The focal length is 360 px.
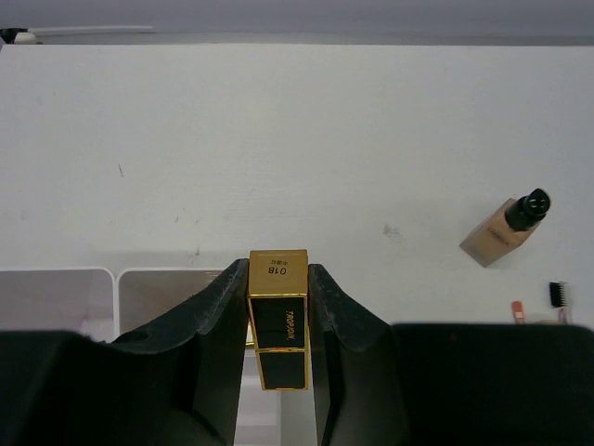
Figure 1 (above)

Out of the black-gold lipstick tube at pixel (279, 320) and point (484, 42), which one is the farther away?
Point (484, 42).
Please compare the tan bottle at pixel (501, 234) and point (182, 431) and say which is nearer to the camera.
Point (182, 431).
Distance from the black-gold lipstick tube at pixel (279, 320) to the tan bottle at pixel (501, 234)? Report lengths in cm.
Approx. 24.1 centimetres.
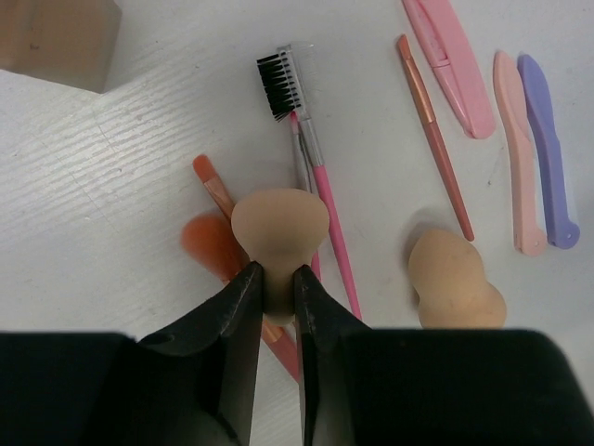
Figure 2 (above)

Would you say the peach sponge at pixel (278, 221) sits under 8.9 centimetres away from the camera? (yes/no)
No.
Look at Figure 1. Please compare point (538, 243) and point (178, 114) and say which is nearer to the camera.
Point (538, 243).
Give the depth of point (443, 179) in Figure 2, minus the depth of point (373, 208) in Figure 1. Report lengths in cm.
-19.7 centimetres.
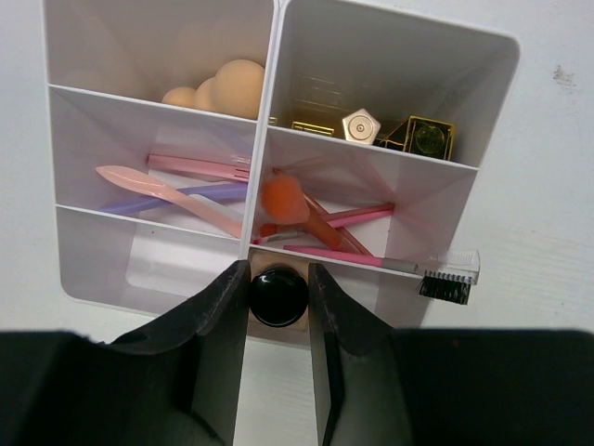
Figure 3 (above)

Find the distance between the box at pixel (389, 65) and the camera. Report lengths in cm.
Approx. 17.0 centimetres.
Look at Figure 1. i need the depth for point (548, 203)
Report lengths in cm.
Approx. 26.6 centimetres.
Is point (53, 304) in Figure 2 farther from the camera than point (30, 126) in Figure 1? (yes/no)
No.
